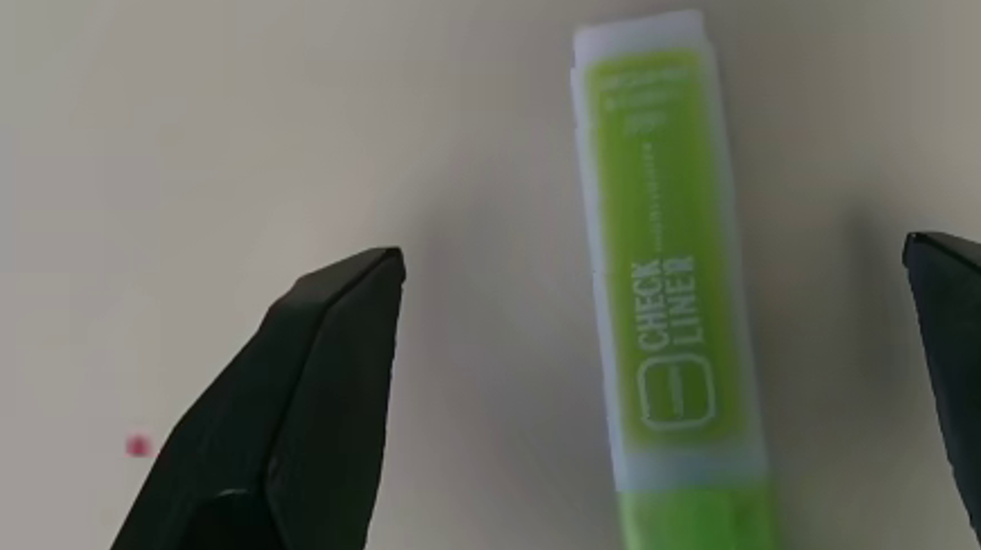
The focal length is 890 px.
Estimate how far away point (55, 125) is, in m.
0.185
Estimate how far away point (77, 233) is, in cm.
18.3
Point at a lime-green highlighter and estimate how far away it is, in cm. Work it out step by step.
Location: (673, 350)
Opposite edges: (598, 331), (746, 311)
Size in the image = sqrt((746 - 598)**2 + (331 - 311)**2) = 149 px
Actual size ~ 2.4 cm
Distance = focal length * actual size / size in the image = 890 * 2.4 / 149 = 14.3 cm
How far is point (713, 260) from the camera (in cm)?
14.3
